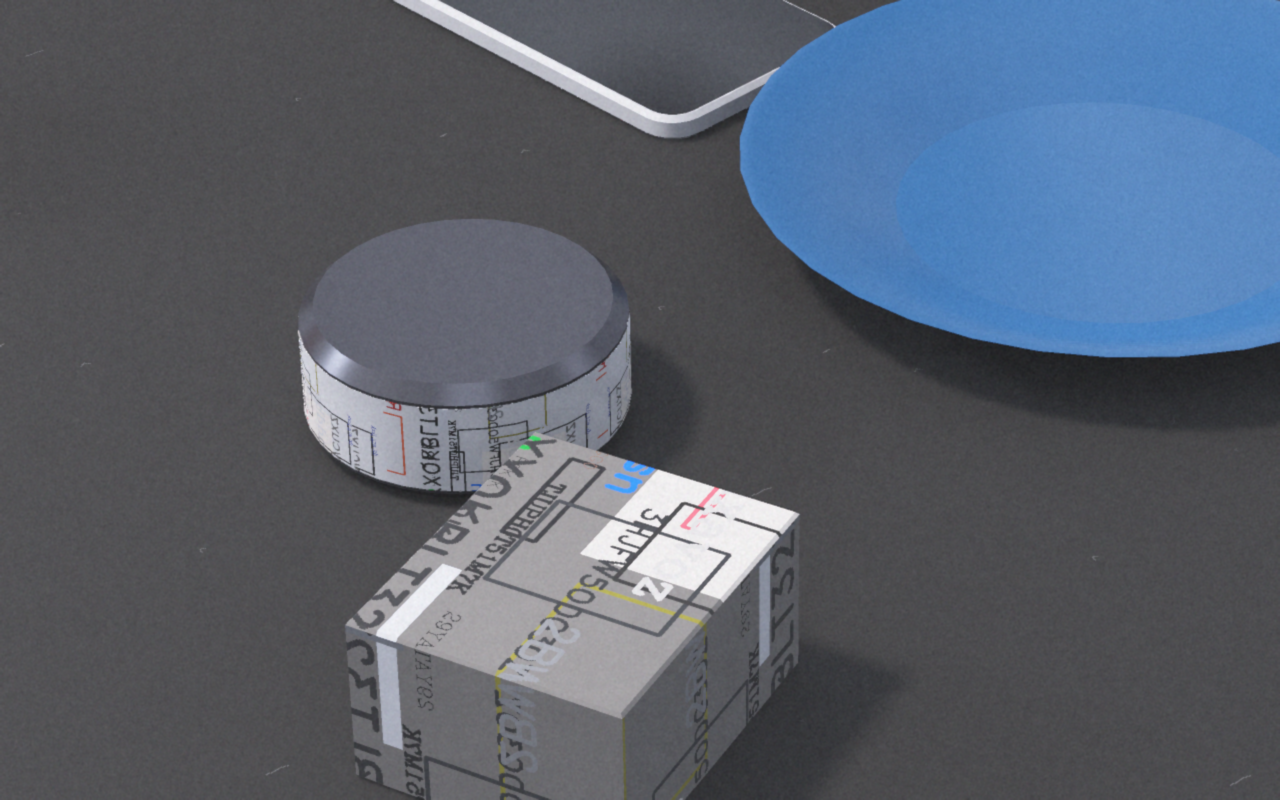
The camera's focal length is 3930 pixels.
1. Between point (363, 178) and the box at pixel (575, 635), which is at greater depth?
Point (363, 178).
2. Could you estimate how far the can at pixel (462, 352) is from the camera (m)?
0.986 meters.
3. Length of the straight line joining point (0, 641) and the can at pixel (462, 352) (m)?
0.136 meters.
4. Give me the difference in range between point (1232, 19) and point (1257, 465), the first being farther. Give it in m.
0.151 meters.
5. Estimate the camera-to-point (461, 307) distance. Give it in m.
1.003 meters.
